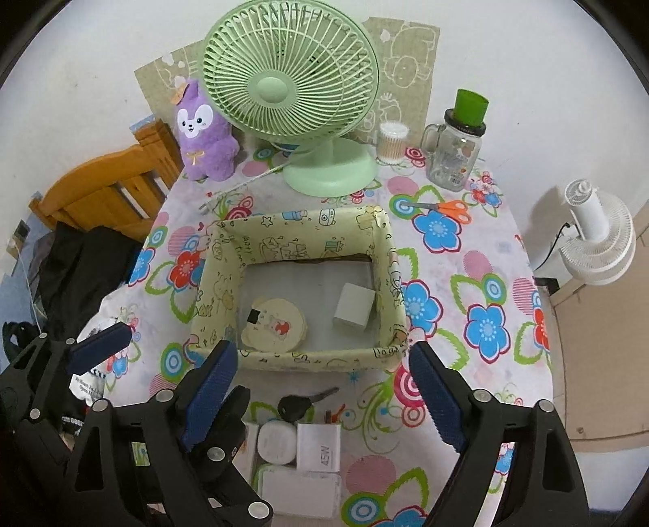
The purple plush at <208, 145> doesn't move. Which way, right or left, does the white plug cube at <355, 304> need to travel in the image to reach it?
=> left
With respect to the purple plush at <208, 145>, where is the black key at <294, 407> in depth from the camera: farther or closer?
=> closer
Does the white plug cube at <355, 304> measure less than 0.02 m in width? Write 1 for yes and 0 for no.
=> 0
